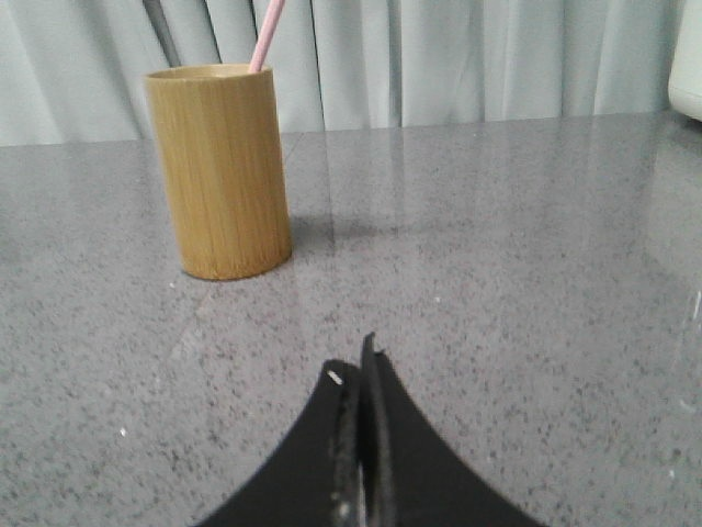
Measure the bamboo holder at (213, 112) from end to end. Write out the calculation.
True size ≈ 15.1 cm
Opposite edges: (207, 65), (231, 278)
Apparent size = √((231 − 207)² + (278 − 65)²) = 214 px
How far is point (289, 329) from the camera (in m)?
0.308
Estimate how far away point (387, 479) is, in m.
0.071
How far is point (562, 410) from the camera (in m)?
0.236
